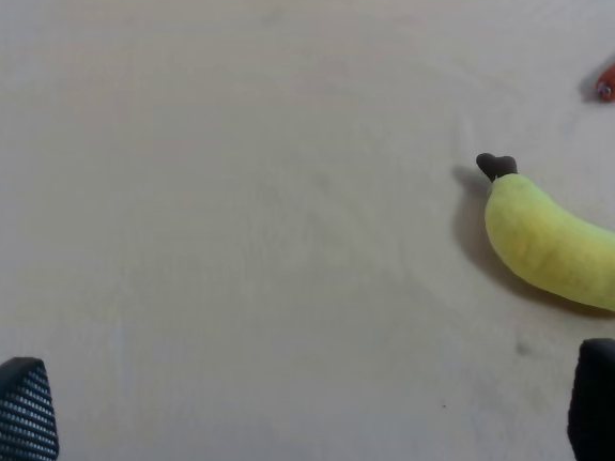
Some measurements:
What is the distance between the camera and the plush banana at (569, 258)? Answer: Maybe 390 millimeters.
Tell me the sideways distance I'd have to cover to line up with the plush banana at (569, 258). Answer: Around 164 millimeters to the right.
